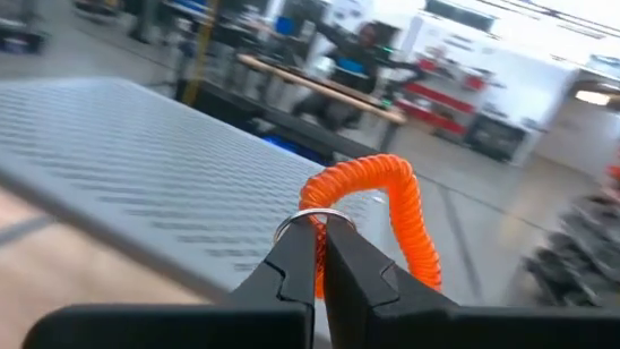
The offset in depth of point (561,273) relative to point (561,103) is -1.99 meters.
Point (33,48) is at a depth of 3.49 meters.
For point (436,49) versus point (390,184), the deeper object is point (436,49).
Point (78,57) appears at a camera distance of 3.80 meters.
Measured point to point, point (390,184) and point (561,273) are 3.11 meters apart.
